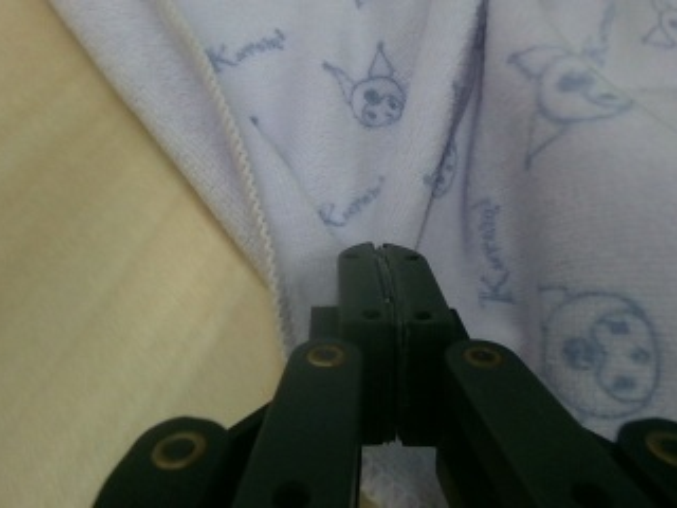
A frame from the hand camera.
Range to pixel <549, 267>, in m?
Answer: 0.119
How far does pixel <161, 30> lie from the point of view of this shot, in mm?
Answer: 123
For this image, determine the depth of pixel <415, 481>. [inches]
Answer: 3.4
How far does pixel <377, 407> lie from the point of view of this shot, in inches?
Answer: 3.1
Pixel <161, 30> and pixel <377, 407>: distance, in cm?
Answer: 11.2
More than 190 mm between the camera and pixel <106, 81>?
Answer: No.
